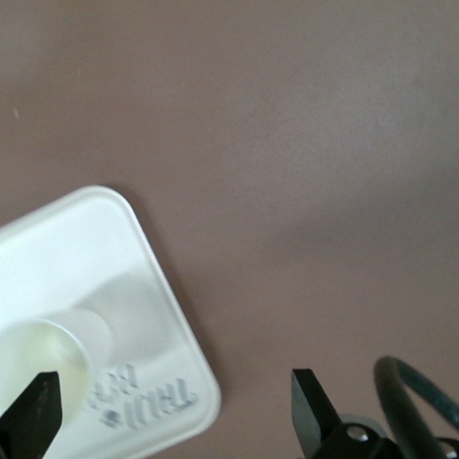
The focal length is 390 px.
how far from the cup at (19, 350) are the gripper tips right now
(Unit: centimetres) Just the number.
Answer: 17.9
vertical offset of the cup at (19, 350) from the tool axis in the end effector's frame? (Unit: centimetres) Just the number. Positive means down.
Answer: 4.2
